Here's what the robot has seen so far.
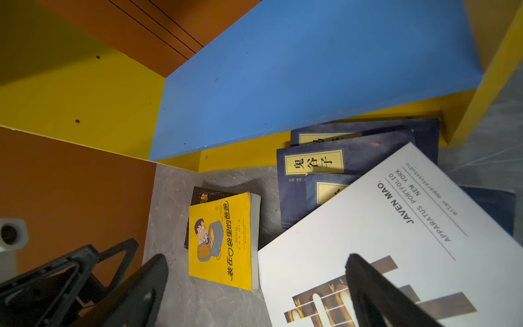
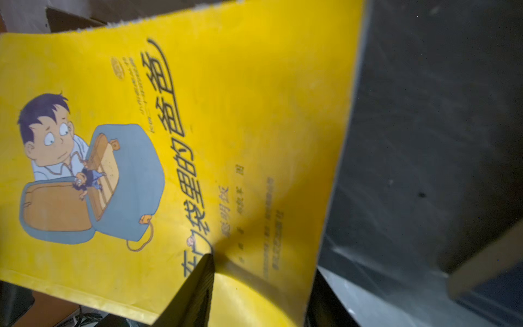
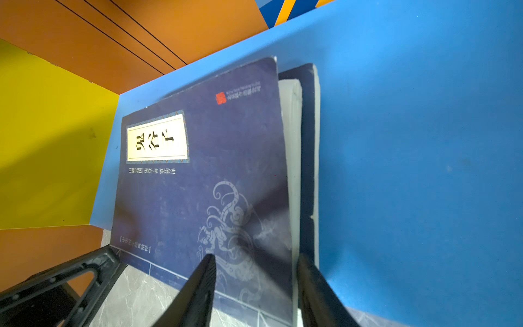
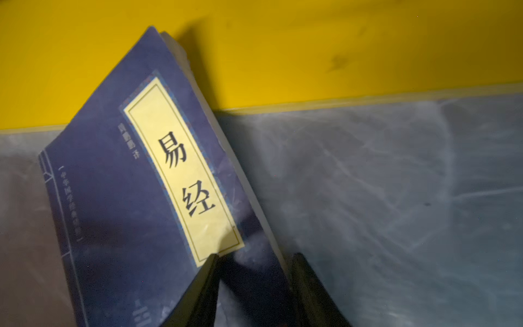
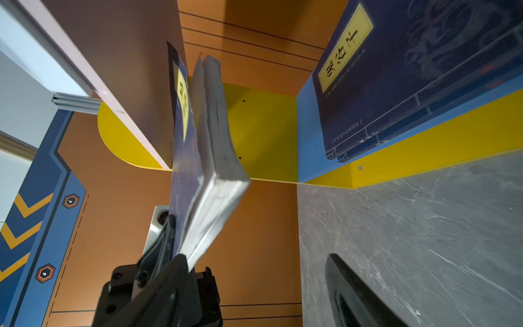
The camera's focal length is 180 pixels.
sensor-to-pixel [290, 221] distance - 72.6 cm
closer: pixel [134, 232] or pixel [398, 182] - pixel [398, 182]
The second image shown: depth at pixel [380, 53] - 6.2 cm
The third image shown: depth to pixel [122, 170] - 18.3 cm
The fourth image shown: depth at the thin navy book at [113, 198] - 11.5 cm
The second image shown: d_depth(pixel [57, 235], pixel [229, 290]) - 2.2 cm
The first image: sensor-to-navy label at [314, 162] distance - 28.3 cm
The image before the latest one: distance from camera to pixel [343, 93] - 8.7 cm
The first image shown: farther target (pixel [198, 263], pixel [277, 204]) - pixel [198, 263]
